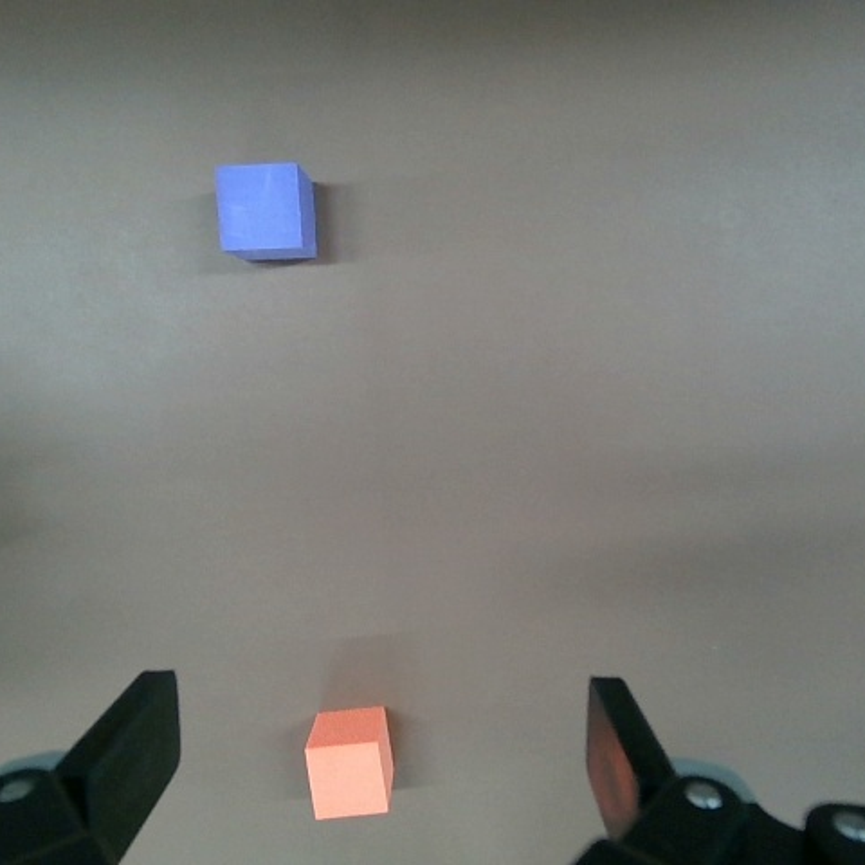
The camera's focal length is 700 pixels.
To grasp the orange block, the gripper must open about 0.068m.
The orange block lies at roughly 0.564m from the camera.
